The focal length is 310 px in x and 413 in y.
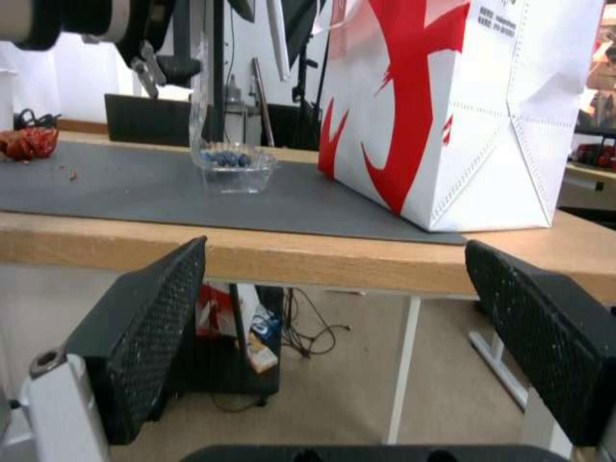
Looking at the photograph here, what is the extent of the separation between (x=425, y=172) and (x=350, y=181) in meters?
0.164

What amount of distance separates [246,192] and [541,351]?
392 mm

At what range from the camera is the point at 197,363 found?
1272 millimetres

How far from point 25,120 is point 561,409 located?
40.76 inches

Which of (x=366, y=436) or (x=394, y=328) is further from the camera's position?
(x=394, y=328)

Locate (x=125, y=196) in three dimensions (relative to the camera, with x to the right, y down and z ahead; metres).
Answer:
(-0.222, -0.034, 0.372)

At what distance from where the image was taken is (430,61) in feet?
1.157

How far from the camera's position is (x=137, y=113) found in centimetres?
72.6

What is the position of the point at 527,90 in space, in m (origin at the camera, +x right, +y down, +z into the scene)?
(0.279, -0.138, 0.393)

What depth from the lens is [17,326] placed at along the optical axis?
1.003m

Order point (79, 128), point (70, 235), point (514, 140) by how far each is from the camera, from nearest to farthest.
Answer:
point (70, 235) → point (514, 140) → point (79, 128)

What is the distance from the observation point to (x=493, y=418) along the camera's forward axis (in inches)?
51.52

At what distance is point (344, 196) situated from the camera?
1.608 ft

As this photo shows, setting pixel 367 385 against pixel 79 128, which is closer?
pixel 79 128

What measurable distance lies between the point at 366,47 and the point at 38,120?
0.831 metres

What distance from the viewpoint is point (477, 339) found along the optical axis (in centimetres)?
172.7

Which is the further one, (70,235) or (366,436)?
(366,436)

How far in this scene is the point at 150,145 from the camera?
0.738 m

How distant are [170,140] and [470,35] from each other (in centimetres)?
67.1

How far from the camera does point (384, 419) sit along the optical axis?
4.102ft

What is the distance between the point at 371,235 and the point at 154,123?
613mm

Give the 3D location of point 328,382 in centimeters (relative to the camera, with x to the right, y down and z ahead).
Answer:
(8.4, 49.8, 137.8)

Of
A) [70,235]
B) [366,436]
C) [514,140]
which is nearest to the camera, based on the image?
[70,235]
